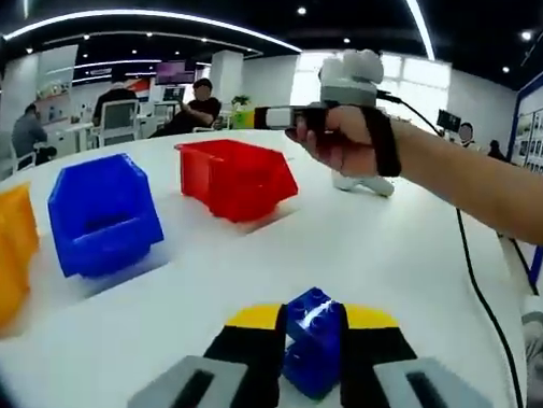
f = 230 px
**Question:** What distance is the shiny blue block at (313, 339) from the camera at, in inches? Roughly is fine. Leave out the unit.
**Answer:** 4

**Question:** Estimate, in the real 3D scene, the distance from the red bin at (237, 178) to the spot at pixel (174, 30). Measure in inches. Roughly is fine. Leave out the unit.
**Answer:** 199

**Question:** In terms of distance from the camera, does the red bin at (237, 178) exceed the spot at pixel (409, 146)?
**Answer:** Yes

**Question:** how far away is the spot at pixel (174, 30) from the camera in this shot
Measure in inches. Roughly is fine. Leave out the unit.
**Answer:** 131

